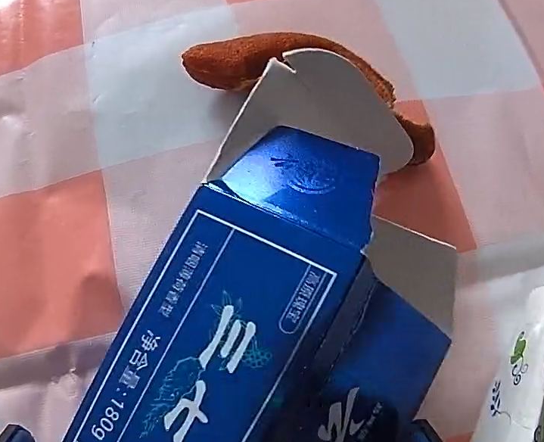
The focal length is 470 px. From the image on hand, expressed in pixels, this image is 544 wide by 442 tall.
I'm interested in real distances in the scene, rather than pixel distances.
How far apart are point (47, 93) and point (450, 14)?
162mm

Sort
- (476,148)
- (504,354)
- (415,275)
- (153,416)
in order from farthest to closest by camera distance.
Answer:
(476,148) > (504,354) > (415,275) > (153,416)

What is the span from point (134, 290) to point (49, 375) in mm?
39

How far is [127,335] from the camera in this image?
0.090 m

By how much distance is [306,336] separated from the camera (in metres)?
0.084

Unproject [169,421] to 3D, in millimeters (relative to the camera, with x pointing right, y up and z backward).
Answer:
(-19, -38, -81)

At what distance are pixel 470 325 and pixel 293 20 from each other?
0.409 feet

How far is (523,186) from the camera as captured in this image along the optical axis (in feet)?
0.494

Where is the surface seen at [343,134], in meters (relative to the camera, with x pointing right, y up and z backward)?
(0.018, 0.022, -0.117)

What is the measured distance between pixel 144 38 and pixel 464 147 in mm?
122

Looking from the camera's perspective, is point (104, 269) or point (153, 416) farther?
point (104, 269)

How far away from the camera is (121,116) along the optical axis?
0.508ft

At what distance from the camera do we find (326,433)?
0.092 metres

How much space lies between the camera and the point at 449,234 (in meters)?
0.144

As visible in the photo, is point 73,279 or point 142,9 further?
point 142,9

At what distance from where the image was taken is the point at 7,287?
13.6 cm

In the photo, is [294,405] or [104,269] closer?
[294,405]

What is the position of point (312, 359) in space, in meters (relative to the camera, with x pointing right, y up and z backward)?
(0.008, -0.025, -0.084)

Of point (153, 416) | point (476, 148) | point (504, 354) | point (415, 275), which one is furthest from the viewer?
point (476, 148)

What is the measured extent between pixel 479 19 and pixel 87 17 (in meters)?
0.160

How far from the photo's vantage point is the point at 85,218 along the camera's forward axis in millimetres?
144

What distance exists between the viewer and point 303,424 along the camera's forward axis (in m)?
0.088
